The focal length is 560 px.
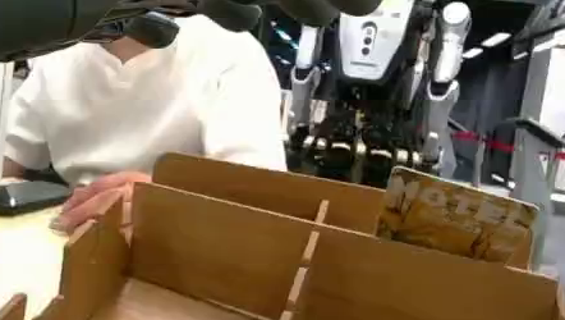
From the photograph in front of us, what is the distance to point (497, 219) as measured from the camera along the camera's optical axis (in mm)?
217

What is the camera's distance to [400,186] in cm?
21.9

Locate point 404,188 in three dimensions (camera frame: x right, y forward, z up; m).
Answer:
(0.046, 0.219, -0.011)

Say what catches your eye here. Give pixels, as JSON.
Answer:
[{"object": "box", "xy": [425, 301]}]

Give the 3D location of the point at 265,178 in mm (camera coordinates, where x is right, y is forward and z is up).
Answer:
(-9, 279, -9)

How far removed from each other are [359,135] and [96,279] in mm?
1717

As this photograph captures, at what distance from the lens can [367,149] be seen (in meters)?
1.93

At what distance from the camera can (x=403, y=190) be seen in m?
0.22

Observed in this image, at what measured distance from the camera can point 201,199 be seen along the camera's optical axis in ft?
0.86

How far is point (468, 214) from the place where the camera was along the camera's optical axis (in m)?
0.22

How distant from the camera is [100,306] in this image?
25.3 centimetres

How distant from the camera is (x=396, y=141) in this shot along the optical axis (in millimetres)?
1913
